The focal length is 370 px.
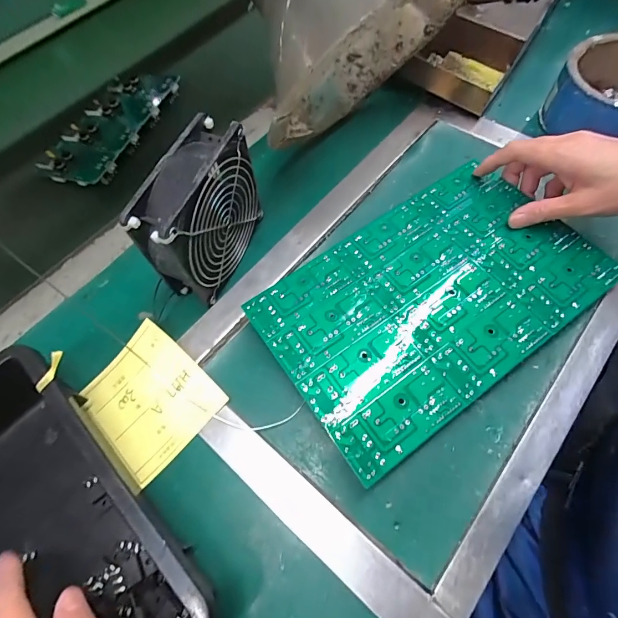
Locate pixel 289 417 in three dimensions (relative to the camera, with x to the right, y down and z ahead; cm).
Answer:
(-1.6, 8.9, 30.7)

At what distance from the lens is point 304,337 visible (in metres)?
0.311

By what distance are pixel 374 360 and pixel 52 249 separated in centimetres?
40.8

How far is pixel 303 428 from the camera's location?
306mm

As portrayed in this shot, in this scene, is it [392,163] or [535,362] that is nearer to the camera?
[535,362]

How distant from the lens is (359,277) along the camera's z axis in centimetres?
33.1

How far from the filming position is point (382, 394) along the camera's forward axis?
28.7 centimetres

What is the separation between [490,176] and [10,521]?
20.10 inches

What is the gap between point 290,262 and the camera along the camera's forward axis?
0.368m

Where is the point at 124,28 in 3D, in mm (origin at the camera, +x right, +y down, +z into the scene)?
(-377, -574, 748)

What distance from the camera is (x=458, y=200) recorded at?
36.3 centimetres

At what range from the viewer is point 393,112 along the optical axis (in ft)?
1.572

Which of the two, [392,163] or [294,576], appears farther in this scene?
[392,163]

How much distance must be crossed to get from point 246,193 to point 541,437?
12.35 inches

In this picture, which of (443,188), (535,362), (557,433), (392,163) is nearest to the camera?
(557,433)

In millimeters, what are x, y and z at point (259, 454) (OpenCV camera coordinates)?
(-39, 114, 295)

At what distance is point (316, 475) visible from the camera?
0.950 ft

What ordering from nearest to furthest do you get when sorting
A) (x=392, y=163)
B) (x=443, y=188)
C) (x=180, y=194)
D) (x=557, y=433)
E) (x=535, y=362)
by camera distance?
(x=180, y=194), (x=557, y=433), (x=535, y=362), (x=443, y=188), (x=392, y=163)

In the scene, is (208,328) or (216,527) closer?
(216,527)

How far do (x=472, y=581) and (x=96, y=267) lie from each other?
0.419m

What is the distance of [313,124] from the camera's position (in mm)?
417

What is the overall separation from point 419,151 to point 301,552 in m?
0.403

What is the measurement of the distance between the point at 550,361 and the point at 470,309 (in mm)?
82
